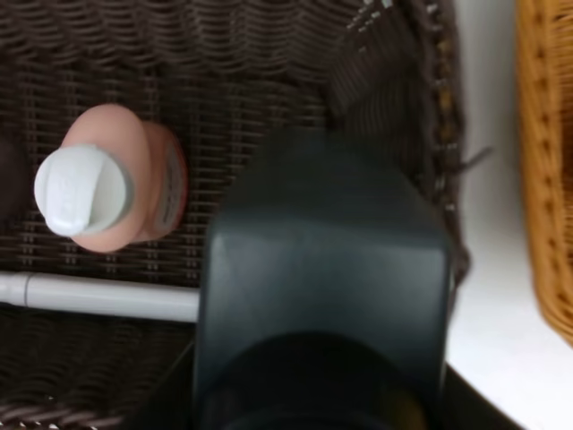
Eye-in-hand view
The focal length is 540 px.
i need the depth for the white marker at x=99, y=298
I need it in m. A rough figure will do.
0.26 m.

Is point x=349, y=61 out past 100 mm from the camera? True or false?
True.

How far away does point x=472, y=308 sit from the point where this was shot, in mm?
285 mm.

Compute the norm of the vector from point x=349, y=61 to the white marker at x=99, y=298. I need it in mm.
163 mm.

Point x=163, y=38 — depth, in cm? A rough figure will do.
26 cm.

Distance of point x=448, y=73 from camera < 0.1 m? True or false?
False.

